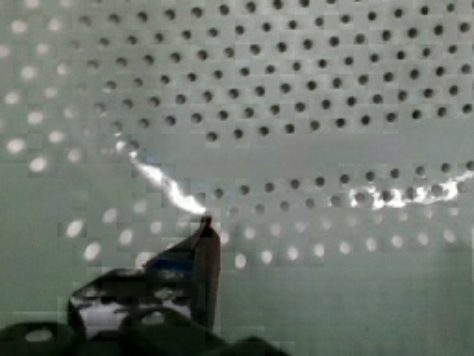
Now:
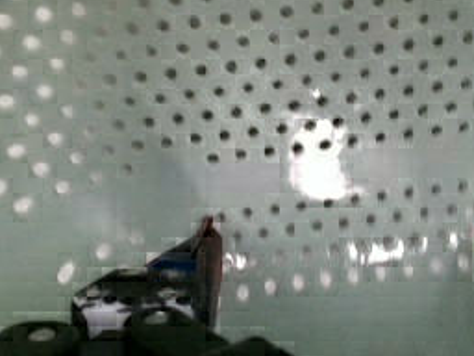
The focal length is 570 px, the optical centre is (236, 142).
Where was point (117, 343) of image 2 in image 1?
on the gripper
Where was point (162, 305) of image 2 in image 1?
on the gripper
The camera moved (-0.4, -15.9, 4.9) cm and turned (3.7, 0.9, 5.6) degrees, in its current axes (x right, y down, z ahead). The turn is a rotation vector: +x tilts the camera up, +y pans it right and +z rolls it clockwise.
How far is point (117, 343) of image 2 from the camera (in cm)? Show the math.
Match in image 1: it moves with the camera, so can't triangulate
Depth ≈ 10.3 cm
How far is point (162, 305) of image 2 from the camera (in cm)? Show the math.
Match in image 1: it moves with the camera, so can't triangulate
Depth ≈ 11.0 cm
